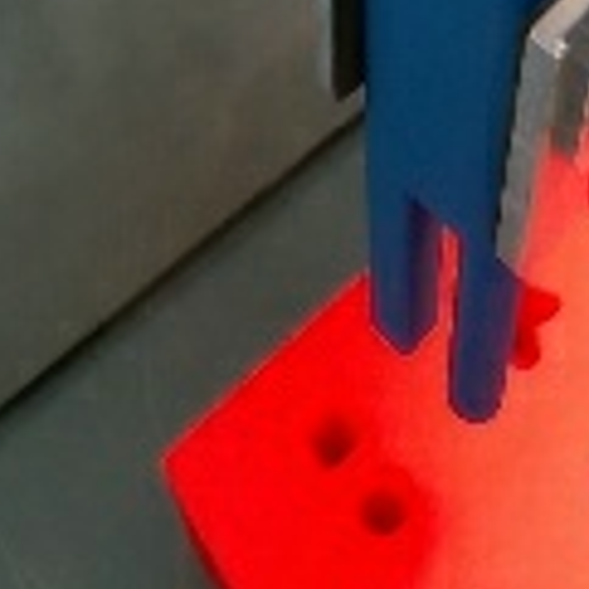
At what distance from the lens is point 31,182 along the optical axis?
1.043 feet

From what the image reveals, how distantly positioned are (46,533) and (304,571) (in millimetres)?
116

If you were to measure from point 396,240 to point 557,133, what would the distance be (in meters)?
0.060

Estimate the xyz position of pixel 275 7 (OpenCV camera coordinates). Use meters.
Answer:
(-0.008, -0.099, 0.352)

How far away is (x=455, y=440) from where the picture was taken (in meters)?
0.241

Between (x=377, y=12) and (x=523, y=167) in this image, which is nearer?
(x=523, y=167)

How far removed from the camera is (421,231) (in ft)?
0.548

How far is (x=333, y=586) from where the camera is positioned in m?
0.224

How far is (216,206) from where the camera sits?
34.7cm

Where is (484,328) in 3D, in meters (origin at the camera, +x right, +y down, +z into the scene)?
(0.040, 0.005, 0.157)

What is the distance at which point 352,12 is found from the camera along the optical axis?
142mm

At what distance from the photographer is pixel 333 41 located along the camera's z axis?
0.473 feet

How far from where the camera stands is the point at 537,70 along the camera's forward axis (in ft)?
0.344

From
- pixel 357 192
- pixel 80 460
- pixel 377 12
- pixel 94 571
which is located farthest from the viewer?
pixel 357 192

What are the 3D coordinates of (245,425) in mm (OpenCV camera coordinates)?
(-15, 32, 252)

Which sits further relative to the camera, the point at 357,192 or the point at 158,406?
the point at 357,192

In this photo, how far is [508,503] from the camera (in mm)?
229

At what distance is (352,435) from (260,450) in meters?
0.031

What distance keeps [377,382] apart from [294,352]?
30 millimetres

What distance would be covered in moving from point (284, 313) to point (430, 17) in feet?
0.684

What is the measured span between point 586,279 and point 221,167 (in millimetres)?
165

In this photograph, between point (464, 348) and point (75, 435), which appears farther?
point (75, 435)

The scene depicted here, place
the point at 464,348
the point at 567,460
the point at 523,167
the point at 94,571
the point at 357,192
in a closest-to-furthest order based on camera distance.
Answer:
the point at 523,167
the point at 464,348
the point at 567,460
the point at 94,571
the point at 357,192
